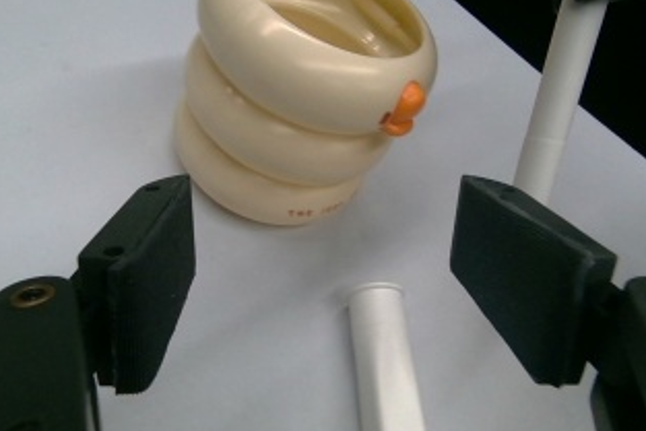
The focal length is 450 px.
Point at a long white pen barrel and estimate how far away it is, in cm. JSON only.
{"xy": [391, 409], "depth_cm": 16.8}
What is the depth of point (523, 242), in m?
0.085
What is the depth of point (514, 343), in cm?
8.8
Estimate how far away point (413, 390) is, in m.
0.176
